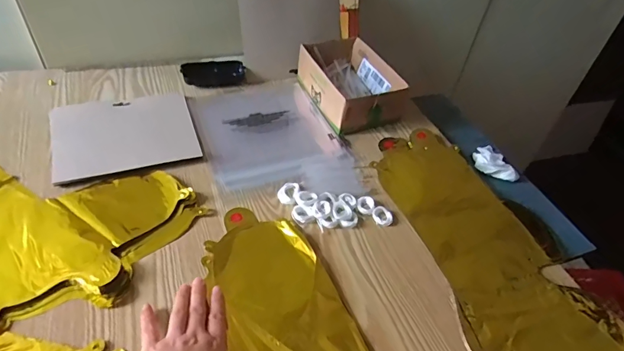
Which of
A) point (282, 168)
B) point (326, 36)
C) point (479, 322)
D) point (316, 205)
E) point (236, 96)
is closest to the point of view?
point (479, 322)

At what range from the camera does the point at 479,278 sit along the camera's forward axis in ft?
1.630

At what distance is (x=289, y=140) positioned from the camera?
2.194ft

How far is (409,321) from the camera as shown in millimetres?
457

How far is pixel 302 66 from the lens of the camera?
2.492 feet

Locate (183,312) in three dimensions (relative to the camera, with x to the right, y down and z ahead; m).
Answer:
(-0.132, 0.141, 0.420)

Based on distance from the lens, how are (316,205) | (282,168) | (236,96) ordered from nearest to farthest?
(316,205)
(282,168)
(236,96)

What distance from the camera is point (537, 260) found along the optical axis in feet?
1.789

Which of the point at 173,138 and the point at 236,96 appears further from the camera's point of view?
the point at 236,96

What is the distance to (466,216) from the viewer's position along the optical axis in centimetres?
57.0

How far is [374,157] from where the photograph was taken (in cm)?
65.3

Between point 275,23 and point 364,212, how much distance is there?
16.30 inches

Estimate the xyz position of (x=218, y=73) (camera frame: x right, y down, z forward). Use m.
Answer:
(-0.175, -0.191, 0.767)

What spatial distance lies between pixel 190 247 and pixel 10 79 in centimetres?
49.2

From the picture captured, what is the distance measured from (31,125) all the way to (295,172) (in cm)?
41.0

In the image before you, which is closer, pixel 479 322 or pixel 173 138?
pixel 479 322

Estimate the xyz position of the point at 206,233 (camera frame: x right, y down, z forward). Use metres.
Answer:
(-0.132, 0.073, 0.515)

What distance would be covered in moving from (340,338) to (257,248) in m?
0.147

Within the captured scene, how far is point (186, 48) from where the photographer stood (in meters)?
0.822

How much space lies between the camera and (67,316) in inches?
16.81

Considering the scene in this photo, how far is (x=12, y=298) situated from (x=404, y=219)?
46.5 cm

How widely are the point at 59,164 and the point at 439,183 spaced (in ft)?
1.783

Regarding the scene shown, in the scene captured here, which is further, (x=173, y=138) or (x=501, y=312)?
(x=173, y=138)
